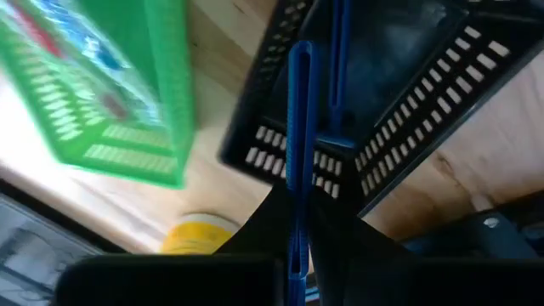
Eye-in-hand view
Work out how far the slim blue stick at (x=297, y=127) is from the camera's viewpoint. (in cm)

about 8.9 cm

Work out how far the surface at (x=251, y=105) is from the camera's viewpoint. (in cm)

about 18.4 cm

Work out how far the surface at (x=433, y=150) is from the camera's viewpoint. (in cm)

about 16.7 cm

